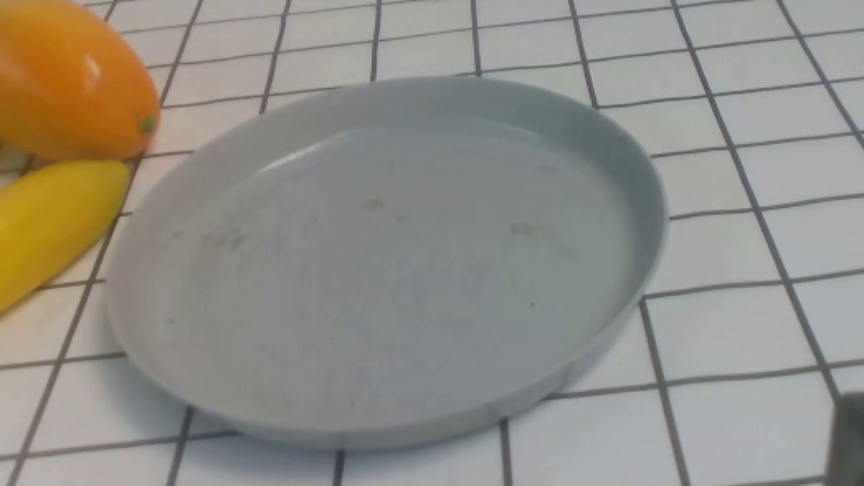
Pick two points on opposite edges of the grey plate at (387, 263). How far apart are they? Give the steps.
Actual size ≈ 18.9 cm
Edges: (110, 313), (665, 216)
Size in pixels = √((665 - 110)² + (313 - 216)²) = 563 px
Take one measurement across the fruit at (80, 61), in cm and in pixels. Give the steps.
Actual size ≈ 6.0 cm
Edges: (80, 7), (80, 157)
Size in pixels = 157 - 7 = 150 px
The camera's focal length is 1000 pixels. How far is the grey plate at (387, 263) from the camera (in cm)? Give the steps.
Depth = focal length × actual size / size in pixels = 1000 × 18.9 / 563 = 33.6 cm
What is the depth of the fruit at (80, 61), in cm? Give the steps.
Depth = focal length × actual size / size in pixels = 1000 × 6.0 / 150 = 40.0 cm
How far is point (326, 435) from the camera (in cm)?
28.2
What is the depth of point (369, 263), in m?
0.357
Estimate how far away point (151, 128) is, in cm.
41.6
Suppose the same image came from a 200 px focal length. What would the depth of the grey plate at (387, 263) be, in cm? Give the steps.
Depth = focal length × actual size / size in pixels = 200 × 18.9 / 563 = 6.7 cm
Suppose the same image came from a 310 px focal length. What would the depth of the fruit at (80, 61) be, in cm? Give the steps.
Depth = focal length × actual size / size in pixels = 310 × 6.0 / 150 = 12.4 cm
